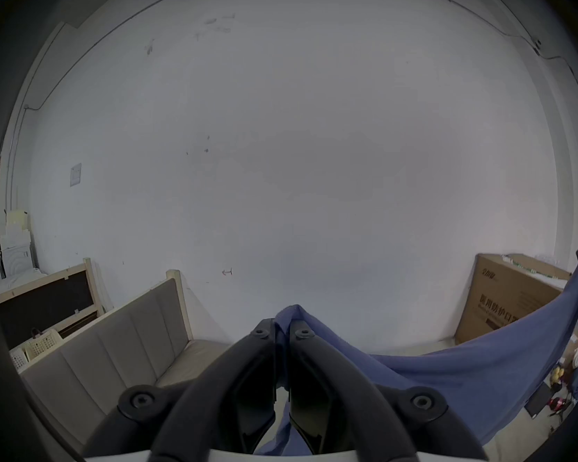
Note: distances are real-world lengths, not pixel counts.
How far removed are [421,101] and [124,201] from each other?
162.4 centimetres

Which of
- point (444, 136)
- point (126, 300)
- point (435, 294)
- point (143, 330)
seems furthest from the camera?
point (126, 300)

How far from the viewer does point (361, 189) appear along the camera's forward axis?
2.445 feet

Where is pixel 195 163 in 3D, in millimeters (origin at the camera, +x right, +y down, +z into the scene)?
(-418, -306, 791)

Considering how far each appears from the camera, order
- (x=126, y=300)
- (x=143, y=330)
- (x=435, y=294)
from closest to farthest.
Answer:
(x=143, y=330) → (x=435, y=294) → (x=126, y=300)

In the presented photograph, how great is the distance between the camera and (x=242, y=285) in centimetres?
84.8

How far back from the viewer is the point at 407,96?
659 millimetres

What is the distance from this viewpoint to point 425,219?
0.732 metres

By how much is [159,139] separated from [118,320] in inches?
33.35

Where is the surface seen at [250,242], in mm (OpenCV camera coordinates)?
(-163, 47, 817)

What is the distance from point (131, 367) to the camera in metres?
0.440

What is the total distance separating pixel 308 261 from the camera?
2.638 feet

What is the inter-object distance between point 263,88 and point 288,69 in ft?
0.494

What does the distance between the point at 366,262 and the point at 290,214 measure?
1.237 ft

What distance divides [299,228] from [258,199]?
0.203 meters

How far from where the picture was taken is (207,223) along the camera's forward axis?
823mm

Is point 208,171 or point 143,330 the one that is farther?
point 208,171

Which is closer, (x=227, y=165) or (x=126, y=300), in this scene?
(x=227, y=165)

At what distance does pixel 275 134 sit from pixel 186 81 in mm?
604

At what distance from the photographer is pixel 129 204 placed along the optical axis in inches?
33.51

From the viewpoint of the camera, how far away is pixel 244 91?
28.67 inches

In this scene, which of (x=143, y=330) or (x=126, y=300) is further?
(x=126, y=300)

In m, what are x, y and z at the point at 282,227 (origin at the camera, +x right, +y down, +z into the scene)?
(-0.026, -0.013, 0.796)
